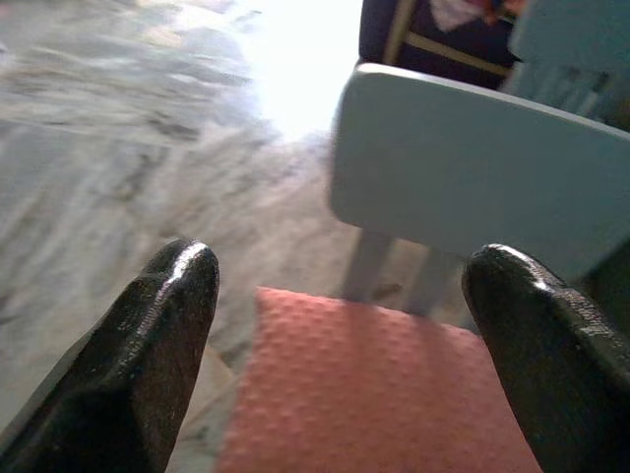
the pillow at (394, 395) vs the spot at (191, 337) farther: pillow at (394, 395)
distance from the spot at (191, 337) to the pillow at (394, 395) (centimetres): 43.8
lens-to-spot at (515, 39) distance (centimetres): 95.1
